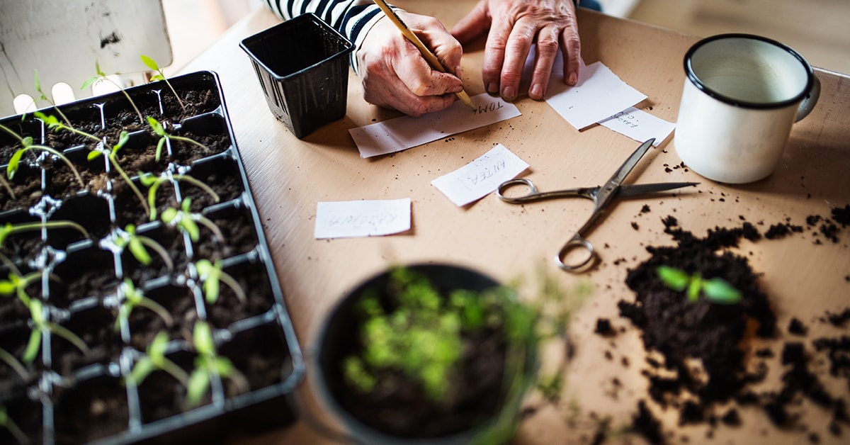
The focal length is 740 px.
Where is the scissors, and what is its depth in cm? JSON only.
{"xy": [598, 203], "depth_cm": 51.3}
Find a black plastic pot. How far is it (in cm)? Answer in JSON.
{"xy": [302, 71], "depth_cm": 53.5}
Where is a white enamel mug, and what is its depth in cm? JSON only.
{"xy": [741, 105], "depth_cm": 47.7}
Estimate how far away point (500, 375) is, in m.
0.376
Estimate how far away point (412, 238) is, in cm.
50.9
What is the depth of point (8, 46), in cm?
58.4
